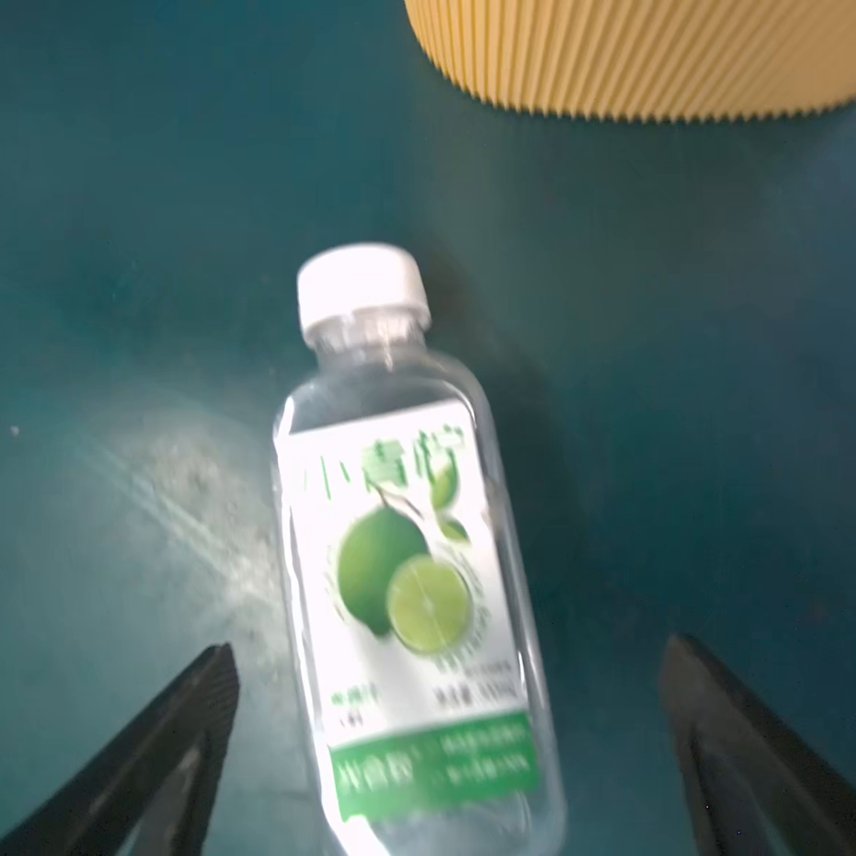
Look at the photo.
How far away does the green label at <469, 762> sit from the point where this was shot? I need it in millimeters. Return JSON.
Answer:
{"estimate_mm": 111}
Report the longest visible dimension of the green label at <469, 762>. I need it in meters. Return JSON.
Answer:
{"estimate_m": 0.05}
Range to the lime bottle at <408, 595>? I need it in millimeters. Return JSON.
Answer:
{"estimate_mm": 117}
